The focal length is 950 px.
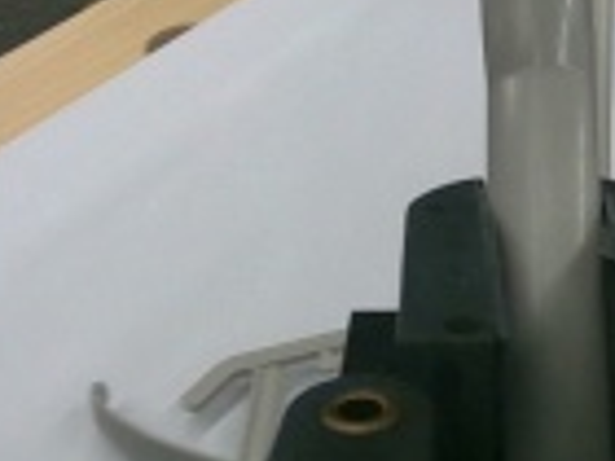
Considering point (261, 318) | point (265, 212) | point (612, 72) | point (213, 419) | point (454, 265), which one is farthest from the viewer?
point (612, 72)

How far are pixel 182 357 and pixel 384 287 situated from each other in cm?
9.4

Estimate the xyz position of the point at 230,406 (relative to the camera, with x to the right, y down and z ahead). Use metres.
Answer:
(-0.029, 0.071, 0.401)

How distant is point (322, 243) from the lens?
46.2cm

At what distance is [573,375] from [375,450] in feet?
0.102

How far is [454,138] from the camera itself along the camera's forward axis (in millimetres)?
508

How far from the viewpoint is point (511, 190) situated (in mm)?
103

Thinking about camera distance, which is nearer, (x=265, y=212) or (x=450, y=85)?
(x=265, y=212)

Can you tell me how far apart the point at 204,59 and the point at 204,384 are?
24.1 cm

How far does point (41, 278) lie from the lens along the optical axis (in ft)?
1.506

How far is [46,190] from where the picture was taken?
1.647 feet

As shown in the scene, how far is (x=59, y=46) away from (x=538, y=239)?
0.567 metres

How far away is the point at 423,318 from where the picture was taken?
8.1cm

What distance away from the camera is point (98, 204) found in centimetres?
49.2

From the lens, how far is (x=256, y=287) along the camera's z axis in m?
0.446

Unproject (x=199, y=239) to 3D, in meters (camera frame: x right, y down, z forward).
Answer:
(-0.049, 0.004, 0.469)

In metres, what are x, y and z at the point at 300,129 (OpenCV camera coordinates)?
(-0.002, -0.055, 0.522)

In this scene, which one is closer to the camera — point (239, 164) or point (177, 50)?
point (239, 164)

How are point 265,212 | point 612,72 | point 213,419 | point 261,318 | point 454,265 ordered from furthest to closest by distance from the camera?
1. point 612,72
2. point 265,212
3. point 261,318
4. point 213,419
5. point 454,265

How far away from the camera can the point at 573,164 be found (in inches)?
4.06

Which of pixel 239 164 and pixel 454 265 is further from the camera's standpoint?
pixel 239 164

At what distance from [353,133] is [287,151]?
3.7 cm
